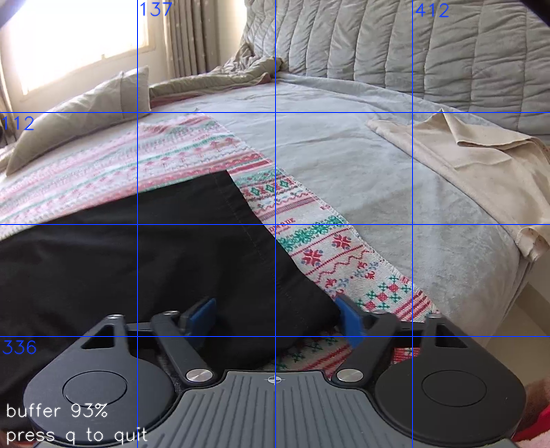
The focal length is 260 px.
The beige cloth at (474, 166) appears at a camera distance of 0.294 m.
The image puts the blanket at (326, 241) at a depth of 0.204 m.
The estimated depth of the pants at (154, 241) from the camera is 0.180 m.
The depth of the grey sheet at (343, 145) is 0.381 m.
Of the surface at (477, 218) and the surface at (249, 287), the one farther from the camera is the surface at (477, 218).
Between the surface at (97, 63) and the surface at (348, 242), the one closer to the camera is the surface at (348, 242).
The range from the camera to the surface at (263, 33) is 1.074 m.
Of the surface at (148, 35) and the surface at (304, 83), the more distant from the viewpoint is the surface at (148, 35).
